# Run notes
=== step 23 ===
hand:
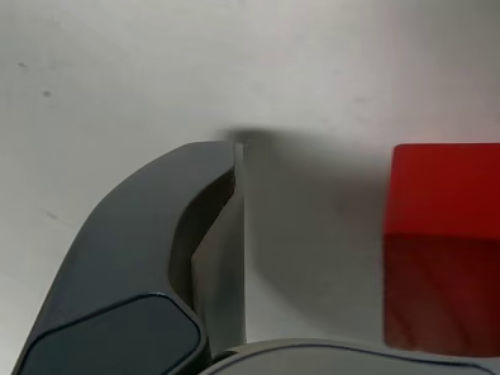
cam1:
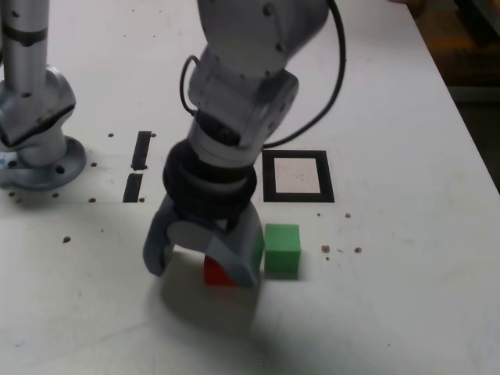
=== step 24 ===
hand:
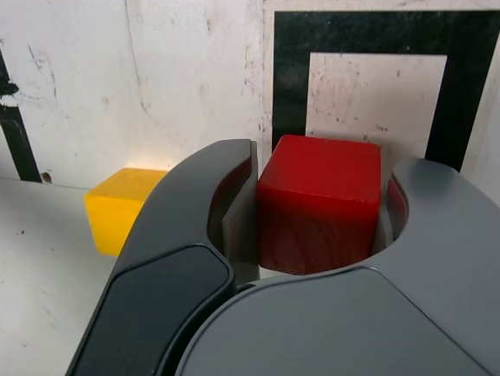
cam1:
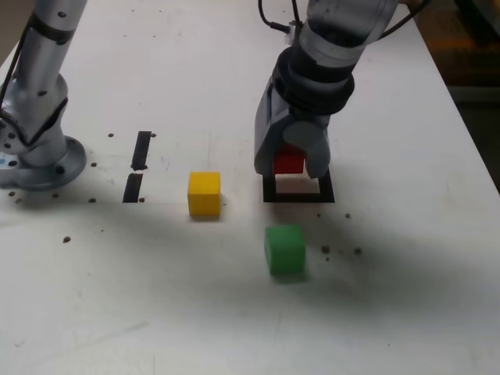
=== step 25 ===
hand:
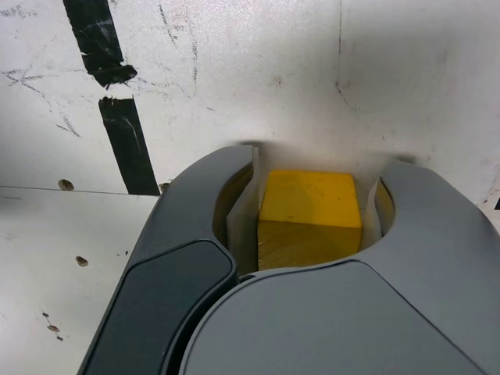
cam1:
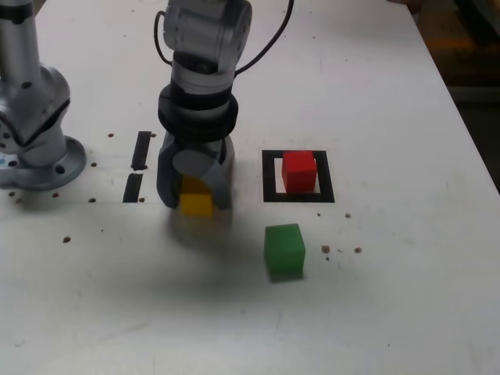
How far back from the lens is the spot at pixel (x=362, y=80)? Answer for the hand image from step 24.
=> Roughly 16.3 centimetres
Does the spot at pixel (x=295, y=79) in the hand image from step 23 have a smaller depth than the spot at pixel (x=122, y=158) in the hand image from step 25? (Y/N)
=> Y
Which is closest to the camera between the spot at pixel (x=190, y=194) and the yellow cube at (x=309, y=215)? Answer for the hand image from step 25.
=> The spot at pixel (x=190, y=194)
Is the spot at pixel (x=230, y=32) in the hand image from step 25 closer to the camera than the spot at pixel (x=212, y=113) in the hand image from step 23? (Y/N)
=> Y
